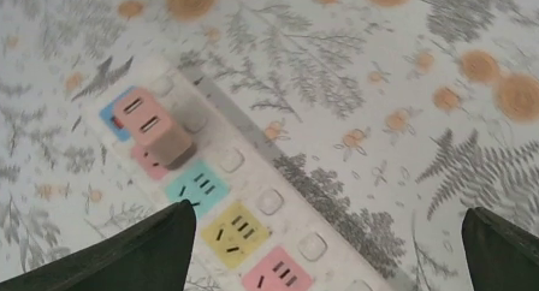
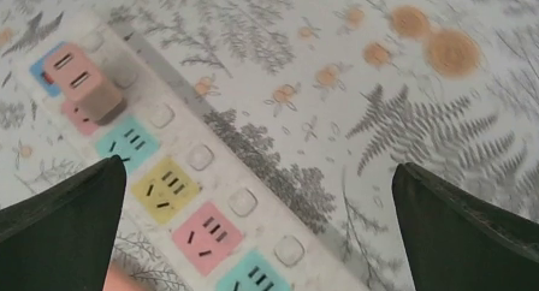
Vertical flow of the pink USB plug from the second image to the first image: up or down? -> down
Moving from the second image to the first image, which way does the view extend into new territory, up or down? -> up
